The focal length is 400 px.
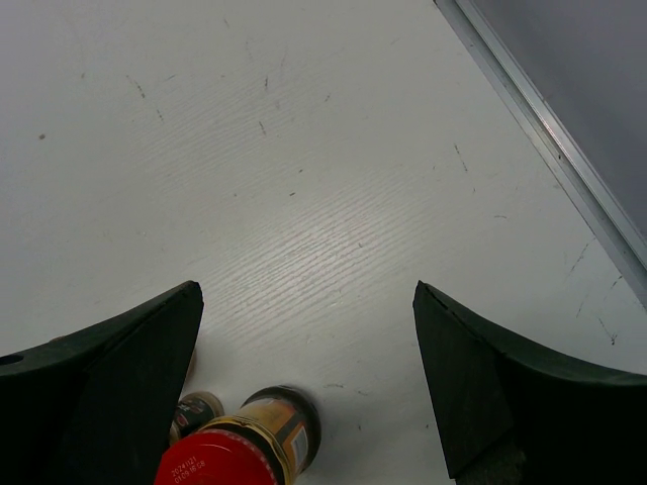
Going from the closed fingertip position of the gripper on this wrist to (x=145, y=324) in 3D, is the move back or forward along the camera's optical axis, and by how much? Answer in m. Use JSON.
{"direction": "back", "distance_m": 0.047}

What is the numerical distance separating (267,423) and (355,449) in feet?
0.361

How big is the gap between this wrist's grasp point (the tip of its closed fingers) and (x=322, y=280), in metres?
0.175

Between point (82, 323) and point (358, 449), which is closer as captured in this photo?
point (358, 449)

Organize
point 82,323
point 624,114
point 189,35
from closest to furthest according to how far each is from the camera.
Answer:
1. point 624,114
2. point 82,323
3. point 189,35

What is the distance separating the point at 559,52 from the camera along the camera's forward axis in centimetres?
32.0

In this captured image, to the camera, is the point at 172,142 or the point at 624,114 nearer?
the point at 624,114

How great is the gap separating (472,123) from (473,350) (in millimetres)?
279

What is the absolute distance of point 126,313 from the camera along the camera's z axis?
0.109 metres

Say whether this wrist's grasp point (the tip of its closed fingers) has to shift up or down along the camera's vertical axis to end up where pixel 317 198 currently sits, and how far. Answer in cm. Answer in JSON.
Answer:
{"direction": "up", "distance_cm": 5.9}

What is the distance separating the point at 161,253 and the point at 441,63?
29.5cm

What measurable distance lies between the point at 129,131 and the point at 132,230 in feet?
0.320

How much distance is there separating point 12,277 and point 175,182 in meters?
0.183

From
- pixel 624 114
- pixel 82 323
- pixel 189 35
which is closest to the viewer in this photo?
pixel 624 114

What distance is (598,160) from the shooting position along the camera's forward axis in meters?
0.318

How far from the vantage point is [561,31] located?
1.020 feet

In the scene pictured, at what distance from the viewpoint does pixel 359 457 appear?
0.983 feet

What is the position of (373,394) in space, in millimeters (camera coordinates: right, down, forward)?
(38, 113, 305)

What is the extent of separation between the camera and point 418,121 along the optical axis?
0.332m

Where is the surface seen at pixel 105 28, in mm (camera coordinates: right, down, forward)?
(-222, -224, 398)

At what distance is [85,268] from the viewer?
36.0 cm

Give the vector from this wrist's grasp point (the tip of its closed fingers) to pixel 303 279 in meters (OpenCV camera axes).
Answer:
(-0.010, 0.009, 0.178)

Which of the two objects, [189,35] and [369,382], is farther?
[189,35]

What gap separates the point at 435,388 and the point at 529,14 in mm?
348

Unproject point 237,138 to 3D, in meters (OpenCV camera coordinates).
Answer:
(-0.078, -0.099, 0.356)

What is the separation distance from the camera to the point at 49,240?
1.216 feet

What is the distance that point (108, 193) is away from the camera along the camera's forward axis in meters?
0.368
